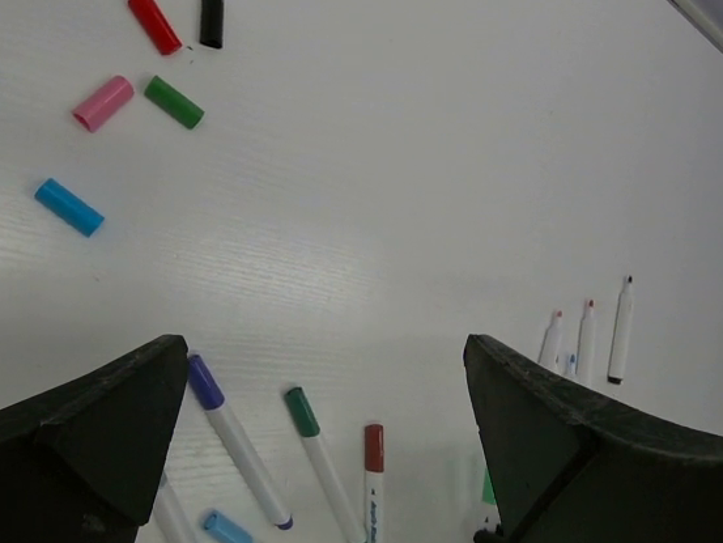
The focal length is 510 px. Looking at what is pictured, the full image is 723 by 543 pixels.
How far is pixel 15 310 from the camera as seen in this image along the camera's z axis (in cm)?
23.0

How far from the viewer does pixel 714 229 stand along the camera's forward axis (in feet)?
2.149

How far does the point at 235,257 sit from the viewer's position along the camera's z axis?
0.959ft

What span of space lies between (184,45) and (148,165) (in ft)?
0.230

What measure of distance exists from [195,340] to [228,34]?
17.4cm

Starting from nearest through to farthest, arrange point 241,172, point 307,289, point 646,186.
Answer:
point 241,172, point 307,289, point 646,186

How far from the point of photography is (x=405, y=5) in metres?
0.367

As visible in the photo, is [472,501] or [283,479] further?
[472,501]

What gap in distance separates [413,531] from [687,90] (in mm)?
584

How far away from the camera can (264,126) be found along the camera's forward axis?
0.996 feet

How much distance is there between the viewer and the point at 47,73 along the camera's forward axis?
239 mm

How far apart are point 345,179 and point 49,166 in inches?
6.68

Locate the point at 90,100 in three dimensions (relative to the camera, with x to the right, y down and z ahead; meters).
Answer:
(-0.131, -0.083, 0.245)

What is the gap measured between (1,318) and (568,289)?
0.435m

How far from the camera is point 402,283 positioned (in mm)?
363

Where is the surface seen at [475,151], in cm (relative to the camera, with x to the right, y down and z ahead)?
(8.9, -9.4, 40.6)

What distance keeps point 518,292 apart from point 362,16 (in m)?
0.247

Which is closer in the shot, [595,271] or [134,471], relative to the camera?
[134,471]

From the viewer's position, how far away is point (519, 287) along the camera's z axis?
43.6cm

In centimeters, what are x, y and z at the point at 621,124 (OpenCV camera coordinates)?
(26.5, -14.9, 53.1)

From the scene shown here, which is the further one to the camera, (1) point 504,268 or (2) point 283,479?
(1) point 504,268

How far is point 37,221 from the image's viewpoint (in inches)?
9.28

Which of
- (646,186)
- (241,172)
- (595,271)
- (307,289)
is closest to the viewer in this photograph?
(241,172)
